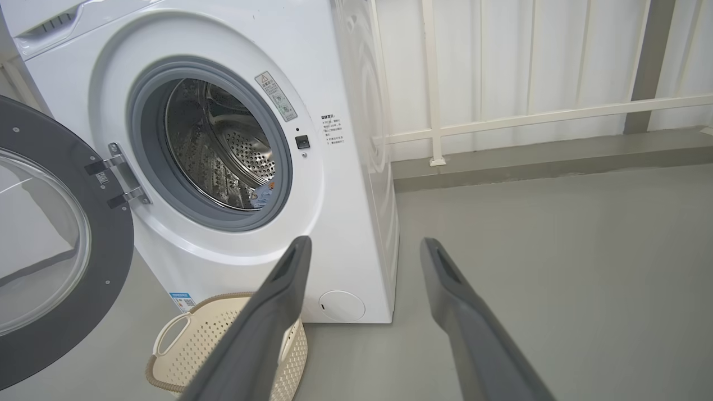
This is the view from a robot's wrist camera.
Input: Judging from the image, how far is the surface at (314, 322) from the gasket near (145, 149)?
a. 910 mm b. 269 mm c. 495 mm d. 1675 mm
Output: c. 495 mm
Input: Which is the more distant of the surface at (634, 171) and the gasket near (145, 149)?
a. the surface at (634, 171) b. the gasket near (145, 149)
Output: a. the surface at (634, 171)
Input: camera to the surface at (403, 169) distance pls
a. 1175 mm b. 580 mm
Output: a. 1175 mm
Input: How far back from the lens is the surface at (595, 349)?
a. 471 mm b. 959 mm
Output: a. 471 mm
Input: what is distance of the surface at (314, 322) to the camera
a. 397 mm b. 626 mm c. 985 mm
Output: b. 626 mm
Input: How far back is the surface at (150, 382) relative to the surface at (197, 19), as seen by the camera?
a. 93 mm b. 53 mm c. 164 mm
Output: a. 93 mm
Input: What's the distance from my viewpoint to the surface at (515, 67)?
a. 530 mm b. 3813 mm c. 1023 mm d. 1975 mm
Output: c. 1023 mm
